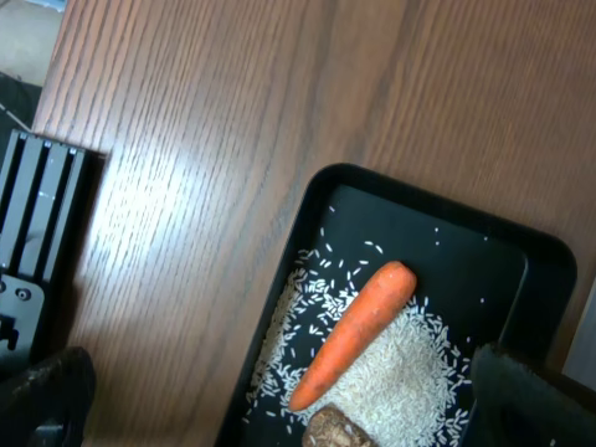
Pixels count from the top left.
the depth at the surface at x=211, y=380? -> 31.3 cm
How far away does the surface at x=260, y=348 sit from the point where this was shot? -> 30.2 cm
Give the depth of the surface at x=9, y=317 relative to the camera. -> 28.2 cm
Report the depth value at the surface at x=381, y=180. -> 27.1 cm
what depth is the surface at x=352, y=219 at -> 30.4 cm
